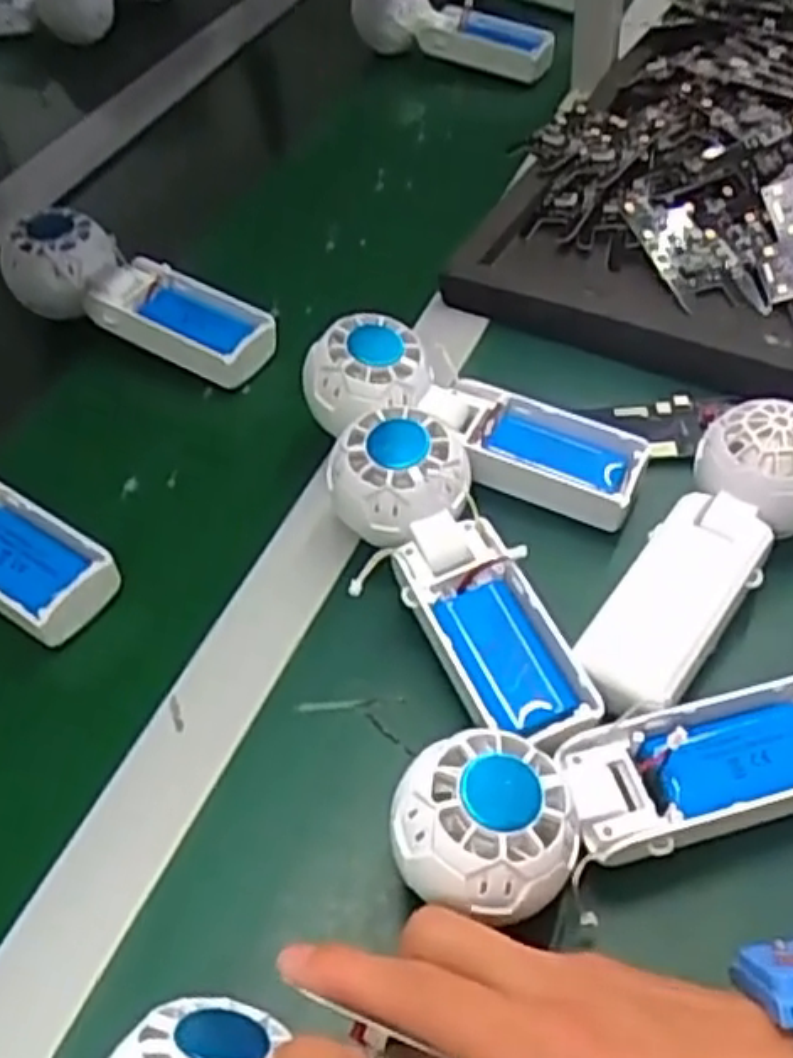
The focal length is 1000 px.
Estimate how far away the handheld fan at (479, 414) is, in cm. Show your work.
Opposite edges: (306, 357), (641, 475)
Actual size ~ 17.7 cm
Apparent size = sqrt((641 - 306)**2 + (475 - 357)**2) = 355 px
Depth = focal length * actual size / apparent size = 1000 * 17.7 / 355 = 49.9 cm
